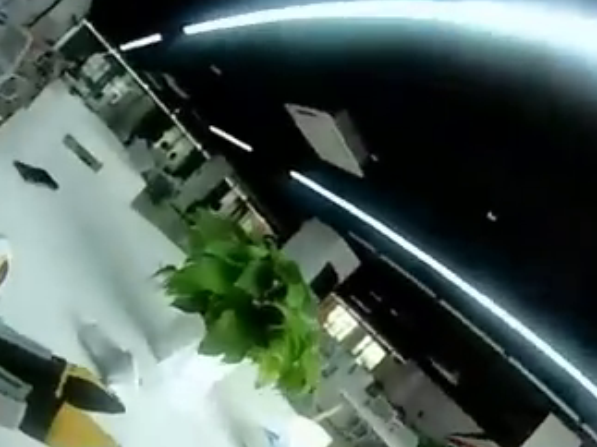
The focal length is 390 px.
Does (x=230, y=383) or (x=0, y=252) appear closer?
(x=0, y=252)

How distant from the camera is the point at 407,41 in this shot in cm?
238.4

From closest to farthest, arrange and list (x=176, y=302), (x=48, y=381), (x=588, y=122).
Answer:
1. (x=48, y=381)
2. (x=176, y=302)
3. (x=588, y=122)

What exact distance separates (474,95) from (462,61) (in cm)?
24.7

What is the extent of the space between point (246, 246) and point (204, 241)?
78 millimetres

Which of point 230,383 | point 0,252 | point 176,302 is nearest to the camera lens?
point 0,252

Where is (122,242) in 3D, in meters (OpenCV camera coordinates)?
(-0.535, 0.047, 1.117)

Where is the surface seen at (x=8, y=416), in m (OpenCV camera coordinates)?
(-0.165, 0.103, 0.156)

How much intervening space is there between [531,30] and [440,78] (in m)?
1.08

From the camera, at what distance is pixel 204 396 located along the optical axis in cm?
72.0

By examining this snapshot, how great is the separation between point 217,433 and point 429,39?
8.023 ft

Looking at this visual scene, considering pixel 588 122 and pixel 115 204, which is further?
pixel 588 122

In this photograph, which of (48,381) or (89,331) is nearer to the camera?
(48,381)

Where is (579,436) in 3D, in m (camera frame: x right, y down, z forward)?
(3.728, 2.526, 3.531)

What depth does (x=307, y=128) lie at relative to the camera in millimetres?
4249

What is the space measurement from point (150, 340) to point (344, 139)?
3.35m

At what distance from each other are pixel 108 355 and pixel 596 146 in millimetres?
2398

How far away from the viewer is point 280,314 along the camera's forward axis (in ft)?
2.01

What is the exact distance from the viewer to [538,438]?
3746mm

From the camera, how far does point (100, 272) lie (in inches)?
30.31

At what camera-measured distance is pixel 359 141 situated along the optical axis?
3874mm

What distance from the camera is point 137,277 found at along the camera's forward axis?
3.193 feet

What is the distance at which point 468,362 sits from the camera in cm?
473.9
